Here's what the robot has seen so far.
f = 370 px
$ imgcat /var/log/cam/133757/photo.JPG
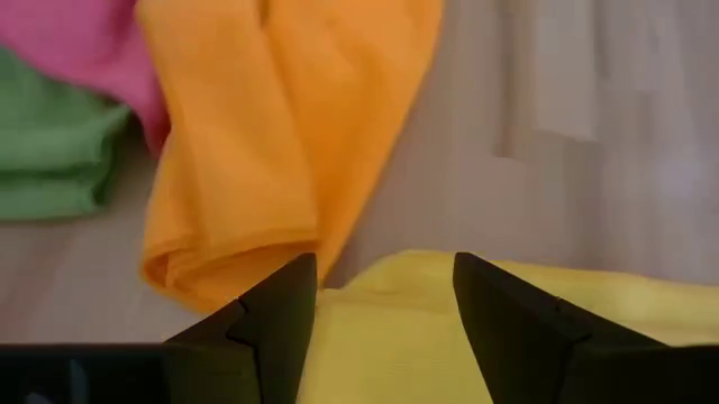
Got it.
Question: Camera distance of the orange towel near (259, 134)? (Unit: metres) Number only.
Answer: 0.155

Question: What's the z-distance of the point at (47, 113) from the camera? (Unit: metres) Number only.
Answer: 0.164

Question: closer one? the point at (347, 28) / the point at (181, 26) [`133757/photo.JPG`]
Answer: point at (181, 26)

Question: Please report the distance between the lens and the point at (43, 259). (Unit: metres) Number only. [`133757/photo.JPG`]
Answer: 0.157

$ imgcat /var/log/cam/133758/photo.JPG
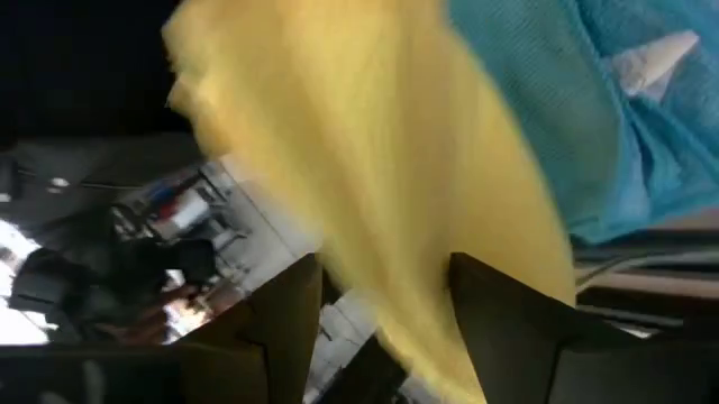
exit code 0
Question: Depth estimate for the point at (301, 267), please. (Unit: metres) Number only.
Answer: 0.092

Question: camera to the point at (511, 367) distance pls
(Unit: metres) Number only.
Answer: 0.076

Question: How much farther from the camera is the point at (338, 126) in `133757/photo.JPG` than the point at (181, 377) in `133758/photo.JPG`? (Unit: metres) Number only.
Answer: 0.141

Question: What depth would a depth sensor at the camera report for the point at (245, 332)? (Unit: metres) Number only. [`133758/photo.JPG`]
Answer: 0.061

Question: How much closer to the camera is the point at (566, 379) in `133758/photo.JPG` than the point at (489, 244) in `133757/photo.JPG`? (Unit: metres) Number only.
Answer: 0.127

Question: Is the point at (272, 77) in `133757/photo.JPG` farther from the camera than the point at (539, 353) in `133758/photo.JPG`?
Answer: Yes.

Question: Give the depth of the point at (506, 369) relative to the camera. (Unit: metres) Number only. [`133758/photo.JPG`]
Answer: 0.078

